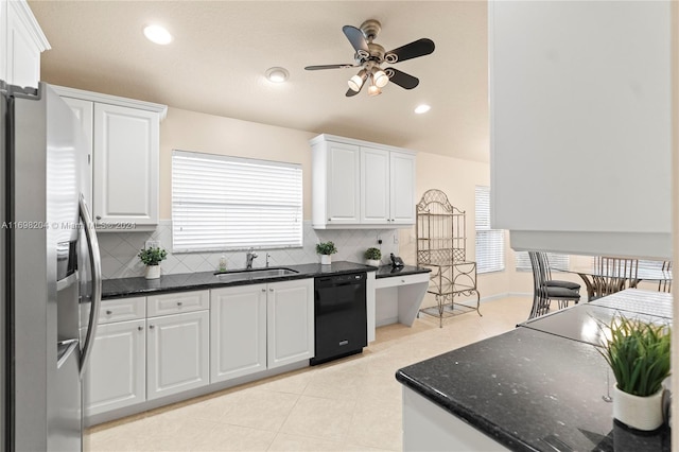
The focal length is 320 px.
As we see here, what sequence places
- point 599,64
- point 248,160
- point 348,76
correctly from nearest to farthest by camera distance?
point 599,64 < point 348,76 < point 248,160

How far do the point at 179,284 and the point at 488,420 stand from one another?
2.39m

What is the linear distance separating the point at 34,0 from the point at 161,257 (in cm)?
187

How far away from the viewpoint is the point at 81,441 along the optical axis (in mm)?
1283

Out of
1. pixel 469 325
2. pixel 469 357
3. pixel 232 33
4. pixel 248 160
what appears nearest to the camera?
pixel 469 357

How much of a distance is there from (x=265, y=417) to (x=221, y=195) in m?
2.13

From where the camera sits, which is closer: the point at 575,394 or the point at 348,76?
the point at 575,394

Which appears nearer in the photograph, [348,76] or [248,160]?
[348,76]

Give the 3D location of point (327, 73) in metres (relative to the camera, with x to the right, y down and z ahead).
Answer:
(-0.11, -1.36, 2.84)

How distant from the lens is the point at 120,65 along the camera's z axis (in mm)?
2445

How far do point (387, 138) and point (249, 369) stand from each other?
3276mm

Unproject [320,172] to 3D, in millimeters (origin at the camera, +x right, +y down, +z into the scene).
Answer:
(-216, -622, 3697)

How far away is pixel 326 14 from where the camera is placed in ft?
6.99

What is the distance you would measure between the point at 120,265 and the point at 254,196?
1405 mm

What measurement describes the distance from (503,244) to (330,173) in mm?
4218

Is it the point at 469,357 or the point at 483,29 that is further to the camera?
the point at 483,29

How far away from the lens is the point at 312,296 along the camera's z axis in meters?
3.10

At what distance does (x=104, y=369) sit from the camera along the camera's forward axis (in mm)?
2219

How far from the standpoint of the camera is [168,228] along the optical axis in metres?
3.07

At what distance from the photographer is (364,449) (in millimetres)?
2029

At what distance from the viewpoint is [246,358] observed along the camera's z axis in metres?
2.76

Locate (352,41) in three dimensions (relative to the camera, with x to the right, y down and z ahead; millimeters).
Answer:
(83, -1150, 1989)

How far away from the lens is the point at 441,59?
2.71 meters
